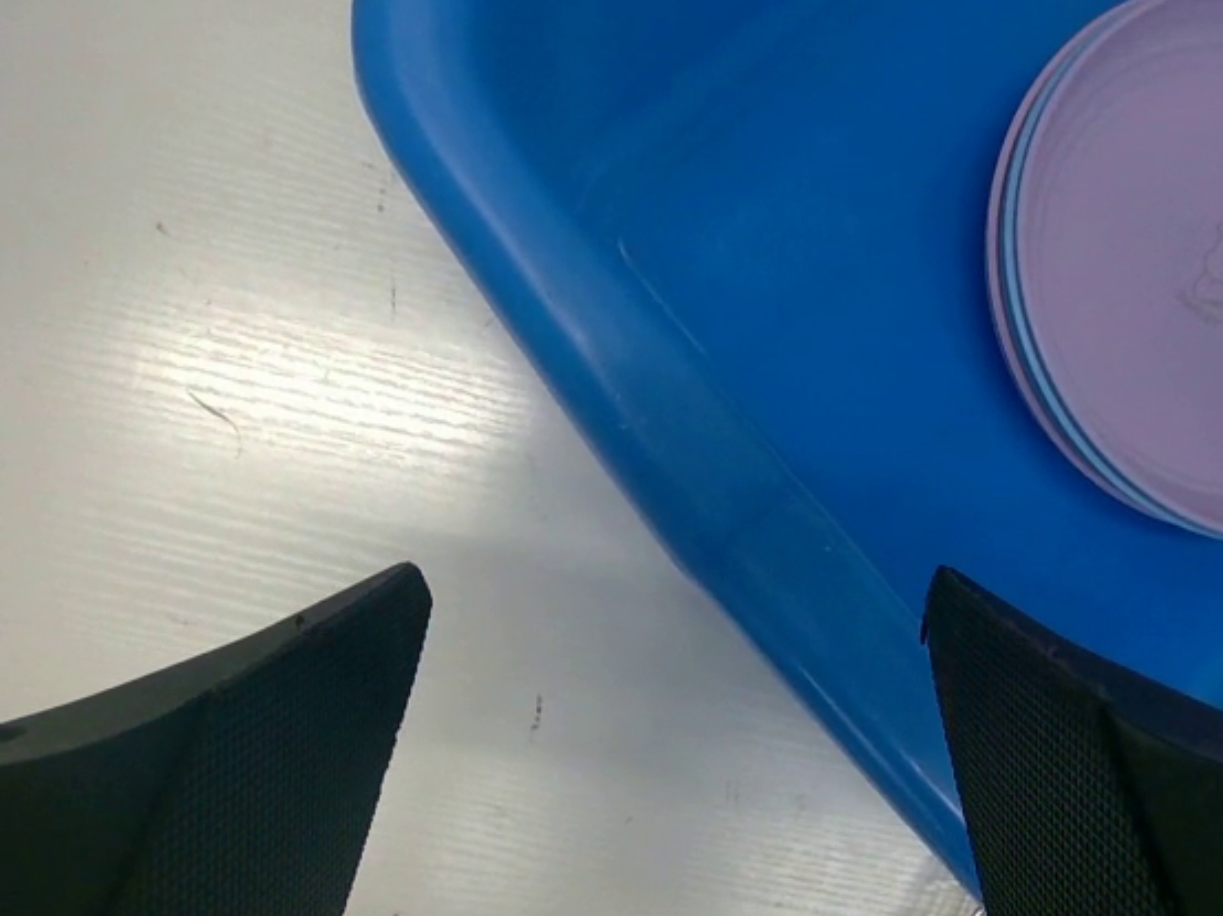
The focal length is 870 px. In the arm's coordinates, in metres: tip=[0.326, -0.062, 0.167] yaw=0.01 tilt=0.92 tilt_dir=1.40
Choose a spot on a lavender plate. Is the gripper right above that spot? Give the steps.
Lavender plate: at (1215, 232)
Spot straight below the gripper: (591, 538)
Offset right in the picture: about 0.226 m
Offset up in the picture: about 0.113 m
Picture right, in the arm's axes = (cos(yaw), sin(yaw)) = (cos(0.01), sin(0.01)) = (1.000, 0.010)
Picture up, in the arm's axes = (-sin(yaw), cos(yaw)) = (-0.010, 1.000)
Move = offset right * picture right + offset up * picture up = 0.226 * (1.000, 0.010) + 0.113 * (-0.010, 1.000) = (0.225, 0.115) m
New position = tip + move = (0.326, -0.062) + (0.225, 0.115) = (0.551, 0.053) m
Length of the move = sqrt(0.225^2 + 0.115^2) = 0.253 m
Lined up (within 0.02 m)? 0.253 >= 0.02, so no
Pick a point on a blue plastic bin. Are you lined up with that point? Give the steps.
Blue plastic bin: at (703, 166)
Spot straight below the gripper: (591, 538)
Offset right in the picture: about 0.037 m
Offset up in the picture: about 0.129 m
Picture right, in the arm's axes = (cos(yaw), sin(yaw)) = (cos(0.01), sin(0.01)) = (1.000, 0.010)
Picture up, in the arm's axes = (-sin(yaw), cos(yaw)) = (-0.010, 1.000)
Move = offset right * picture right + offset up * picture up = 0.037 * (1.000, 0.010) + 0.129 * (-0.010, 1.000) = (0.036, 0.129) m
New position = tip + move = (0.326, -0.062) + (0.036, 0.129) = (0.362, 0.067) m
Length of the move = sqrt(0.036^2 + 0.129^2) = 0.134 m
Lined up (within 0.02 m)? 0.134 >= 0.02, so no
